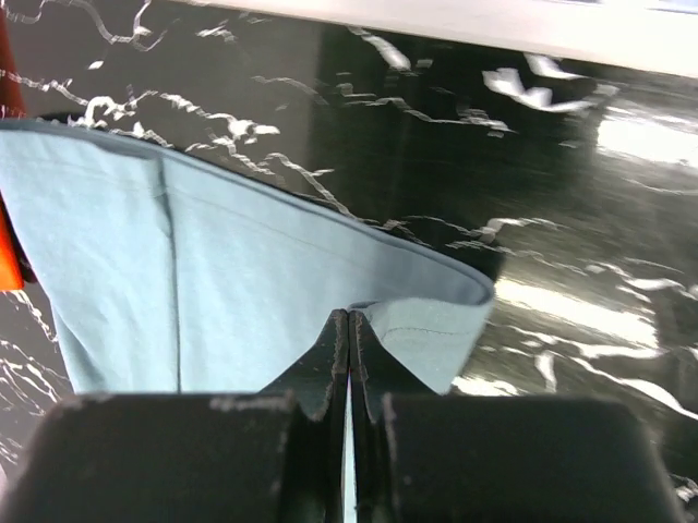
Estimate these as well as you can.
Relative to the spot at x=380, y=353, the spot at x=644, y=266 is further back by 55 millimeters.
The distance of the spot at x=398, y=286 from the spot at x=380, y=353 is about 103 millimeters.
The real-world distance between the spot at x=644, y=266 and the spot at x=271, y=140 is approximately 166 millimeters.
Depth comparison of the spot at x=140, y=388 and the spot at x=254, y=232: the farther is the spot at x=140, y=388.
Measured point to point, the spot at x=140, y=388 and the spot at x=572, y=377 are 318 millimeters apart.
The spot at x=572, y=377 has a depth from the camera of 190 millimeters.
From the viewpoint of this photo, the spot at x=271, y=140 is 203 millimeters away.
